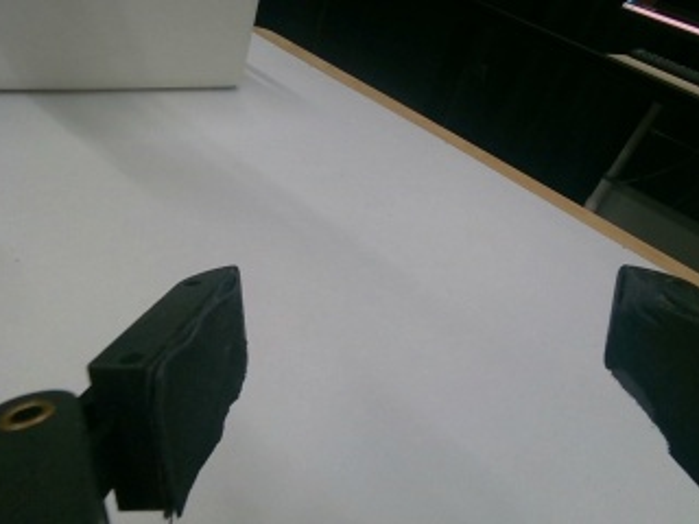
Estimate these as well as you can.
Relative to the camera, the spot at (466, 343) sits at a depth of 0.248 m.
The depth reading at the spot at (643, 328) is 0.081 m.
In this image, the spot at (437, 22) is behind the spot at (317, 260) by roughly 1.206 m.
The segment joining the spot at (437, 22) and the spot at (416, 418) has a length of 1.538 m.
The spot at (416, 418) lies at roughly 0.201 m from the camera.
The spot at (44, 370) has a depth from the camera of 0.178 m.
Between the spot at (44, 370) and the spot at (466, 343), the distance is 0.185 m.
